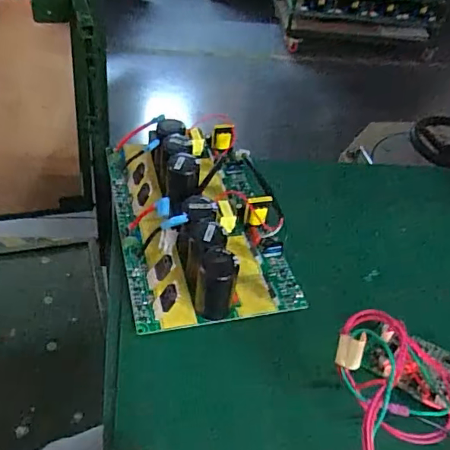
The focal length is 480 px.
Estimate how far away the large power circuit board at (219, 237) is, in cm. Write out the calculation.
Edge pixels: (160, 115), (201, 326)
True span ≈ 19.8 cm
Apparent span = √((201 - 160)² + (326 - 115)²) = 215 px
Distance = focal length × true span / apparent span = 480 × 19.8 / 215 = 44.2 cm
